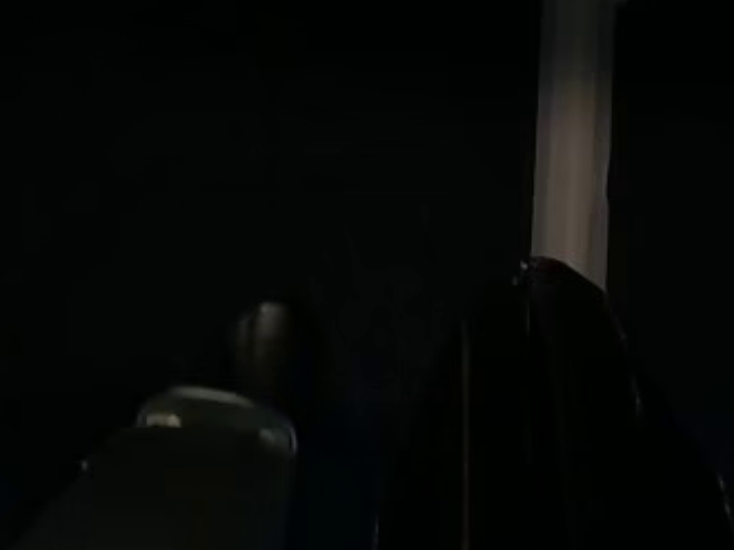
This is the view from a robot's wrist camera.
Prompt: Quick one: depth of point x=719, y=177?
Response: 66.1 centimeters

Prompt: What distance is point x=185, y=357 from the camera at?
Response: 64.6 centimeters

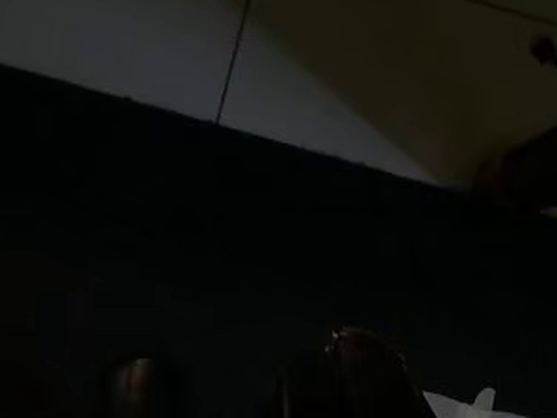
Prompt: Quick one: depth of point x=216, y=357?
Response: 63.1 centimeters

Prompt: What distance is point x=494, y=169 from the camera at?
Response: 62.8 centimeters

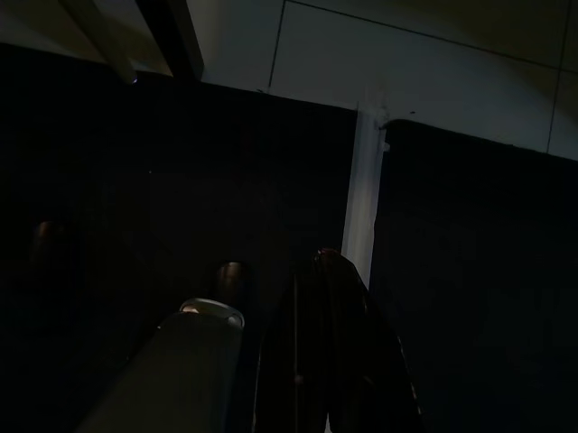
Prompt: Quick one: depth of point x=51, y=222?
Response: 59.0 centimeters

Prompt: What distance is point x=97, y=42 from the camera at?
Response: 51.2 centimeters

